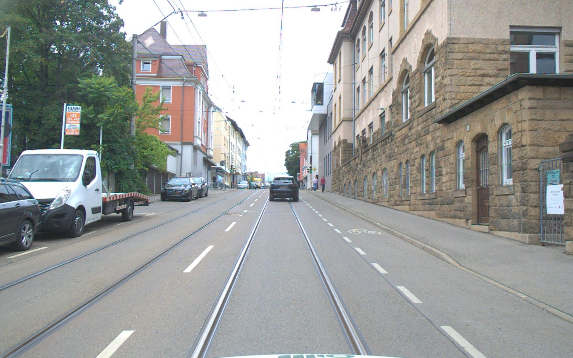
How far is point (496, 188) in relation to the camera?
12676 mm

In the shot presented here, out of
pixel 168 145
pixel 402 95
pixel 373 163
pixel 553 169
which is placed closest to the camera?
pixel 553 169

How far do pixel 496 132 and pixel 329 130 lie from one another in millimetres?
42622

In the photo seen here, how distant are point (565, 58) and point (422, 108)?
17.1 feet

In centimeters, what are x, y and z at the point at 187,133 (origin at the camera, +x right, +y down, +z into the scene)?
(-1095, -432, 5108)

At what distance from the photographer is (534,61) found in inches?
813

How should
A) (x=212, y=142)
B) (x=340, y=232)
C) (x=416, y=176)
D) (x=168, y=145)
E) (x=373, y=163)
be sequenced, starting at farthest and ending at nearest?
(x=212, y=142) > (x=168, y=145) > (x=373, y=163) > (x=416, y=176) > (x=340, y=232)

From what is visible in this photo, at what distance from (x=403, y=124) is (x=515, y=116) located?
1048 centimetres

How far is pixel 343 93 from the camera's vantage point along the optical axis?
43.2 m

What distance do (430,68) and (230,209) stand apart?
35.1 feet

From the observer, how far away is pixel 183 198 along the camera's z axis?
28.8 m

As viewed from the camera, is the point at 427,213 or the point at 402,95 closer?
the point at 427,213

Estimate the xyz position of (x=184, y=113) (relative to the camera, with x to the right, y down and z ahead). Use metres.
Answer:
(-11.35, -6.30, 51.22)

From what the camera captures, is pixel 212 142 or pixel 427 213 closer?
pixel 427 213

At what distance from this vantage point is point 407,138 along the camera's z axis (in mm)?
21576

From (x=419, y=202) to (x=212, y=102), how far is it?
46598mm

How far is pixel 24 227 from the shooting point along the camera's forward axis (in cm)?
1002

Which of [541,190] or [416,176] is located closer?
[541,190]

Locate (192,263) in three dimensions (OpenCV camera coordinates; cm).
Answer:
(-181, 153, 879)

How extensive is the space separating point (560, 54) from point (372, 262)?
12.4 metres

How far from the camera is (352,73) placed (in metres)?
43.2

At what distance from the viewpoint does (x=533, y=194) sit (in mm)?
11059

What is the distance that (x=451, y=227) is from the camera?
577 inches
